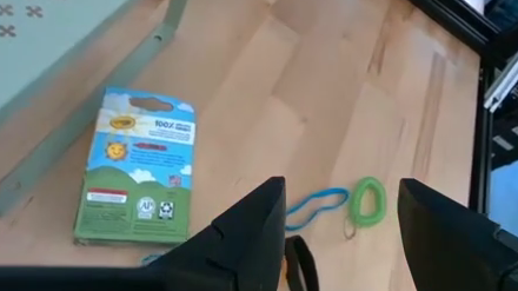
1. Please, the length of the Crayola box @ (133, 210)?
roughly 115 mm
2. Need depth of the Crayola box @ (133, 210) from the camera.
roughly 263 mm
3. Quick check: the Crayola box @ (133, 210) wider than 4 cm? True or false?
true
